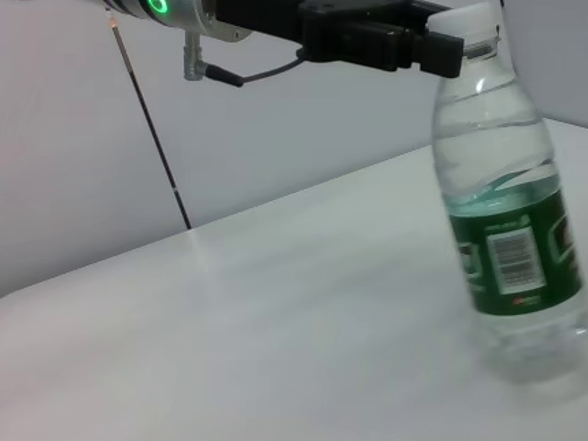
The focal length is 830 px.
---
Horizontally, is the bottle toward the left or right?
Right.
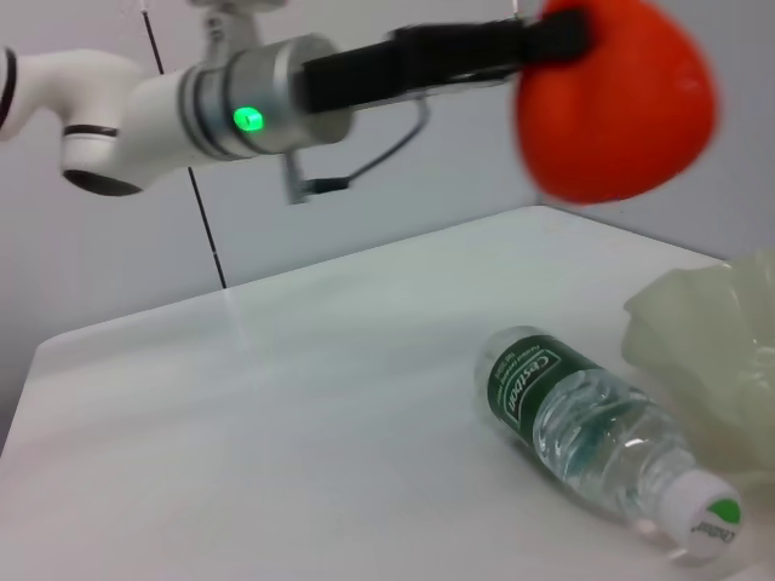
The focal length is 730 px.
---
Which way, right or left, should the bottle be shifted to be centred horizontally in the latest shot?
Left.
